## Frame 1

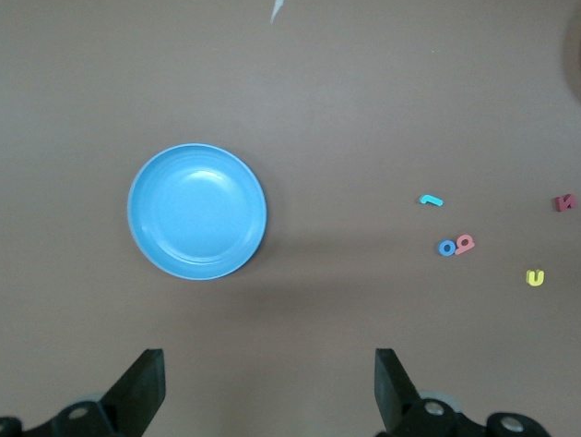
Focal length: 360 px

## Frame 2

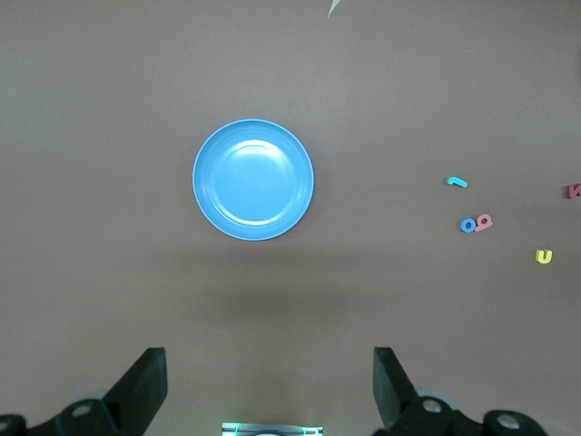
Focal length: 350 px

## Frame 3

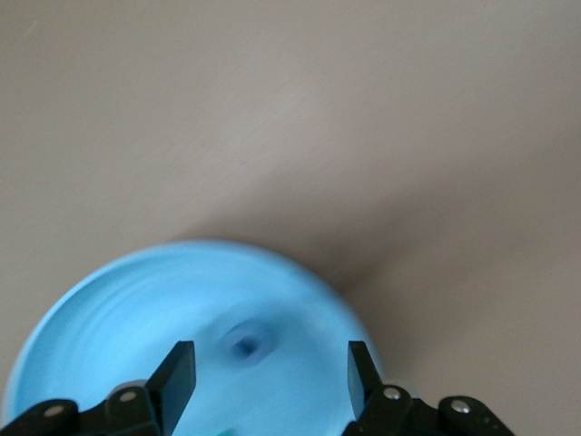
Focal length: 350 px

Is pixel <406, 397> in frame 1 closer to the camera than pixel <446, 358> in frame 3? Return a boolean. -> True
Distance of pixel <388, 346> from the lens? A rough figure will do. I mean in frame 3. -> ~21 cm
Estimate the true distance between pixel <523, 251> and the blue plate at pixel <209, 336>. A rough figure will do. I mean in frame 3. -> ~20 cm
